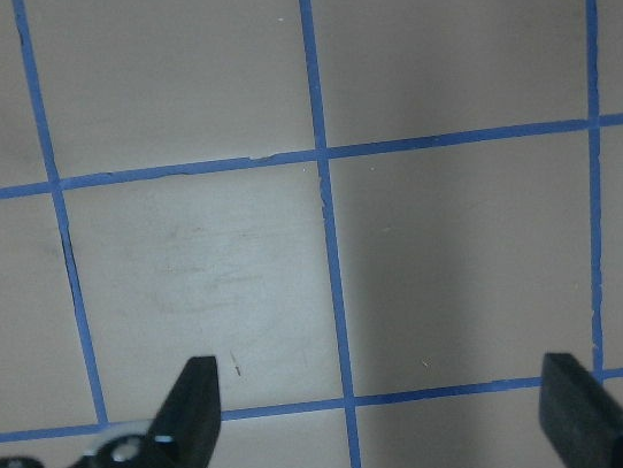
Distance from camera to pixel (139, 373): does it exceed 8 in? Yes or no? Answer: yes
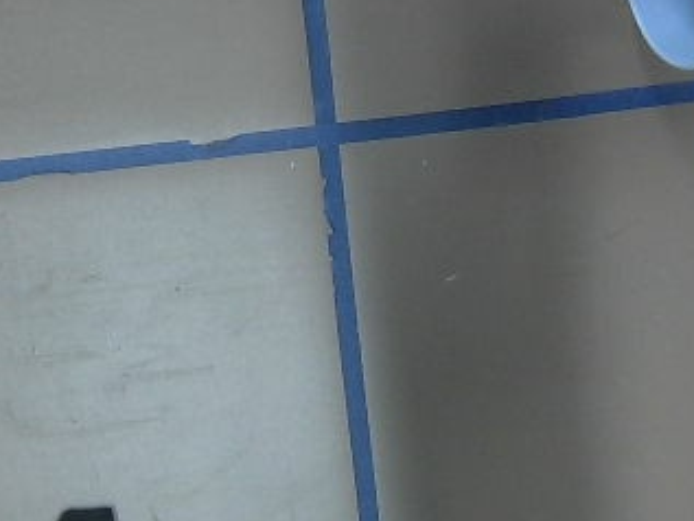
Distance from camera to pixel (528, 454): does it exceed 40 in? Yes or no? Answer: no
